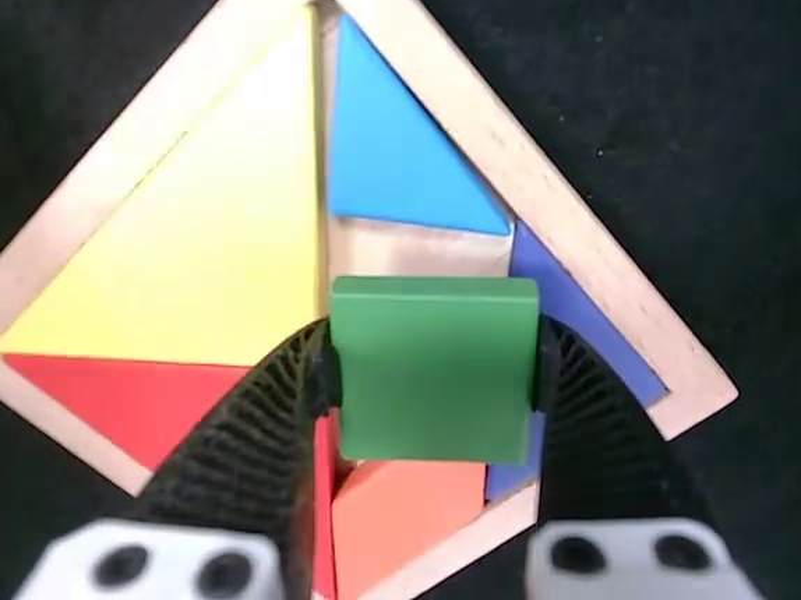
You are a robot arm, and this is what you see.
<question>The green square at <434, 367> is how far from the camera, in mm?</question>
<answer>around 117 mm</answer>
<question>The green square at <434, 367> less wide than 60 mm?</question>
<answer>yes</answer>
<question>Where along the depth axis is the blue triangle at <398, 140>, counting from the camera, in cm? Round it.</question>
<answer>around 11 cm</answer>
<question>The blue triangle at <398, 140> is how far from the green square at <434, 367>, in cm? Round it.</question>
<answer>around 4 cm</answer>
